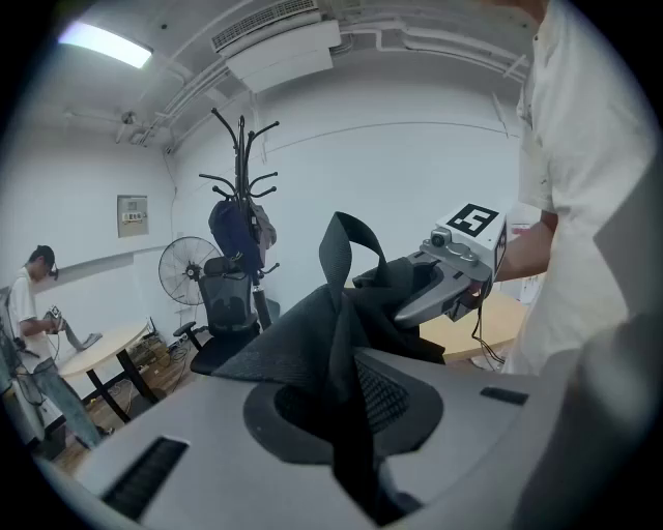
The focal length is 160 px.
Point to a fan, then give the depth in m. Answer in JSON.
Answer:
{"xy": [186, 271], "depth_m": 1.410}

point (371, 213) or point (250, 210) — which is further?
point (371, 213)

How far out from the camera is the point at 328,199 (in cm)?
138.1

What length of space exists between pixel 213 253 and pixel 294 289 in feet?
3.478

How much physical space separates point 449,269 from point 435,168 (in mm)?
1532

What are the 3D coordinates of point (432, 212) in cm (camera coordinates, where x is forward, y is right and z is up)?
(123.6, 90.2, 48.5)

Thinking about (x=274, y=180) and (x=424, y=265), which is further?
(x=274, y=180)

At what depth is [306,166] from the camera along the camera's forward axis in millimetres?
1336

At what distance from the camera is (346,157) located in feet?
4.119

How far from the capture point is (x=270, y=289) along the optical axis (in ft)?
5.701

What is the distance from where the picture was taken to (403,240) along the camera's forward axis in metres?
1.353

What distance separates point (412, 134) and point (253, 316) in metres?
2.077

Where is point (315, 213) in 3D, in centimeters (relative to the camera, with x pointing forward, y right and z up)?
(143.7, -16.7, 49.9)

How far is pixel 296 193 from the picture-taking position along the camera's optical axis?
1418 mm

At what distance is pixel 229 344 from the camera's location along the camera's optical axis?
1.097m

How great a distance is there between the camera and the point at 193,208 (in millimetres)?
1689

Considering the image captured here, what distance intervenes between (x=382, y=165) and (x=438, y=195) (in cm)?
57.6

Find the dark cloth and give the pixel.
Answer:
[312,343]

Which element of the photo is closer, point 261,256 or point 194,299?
point 261,256
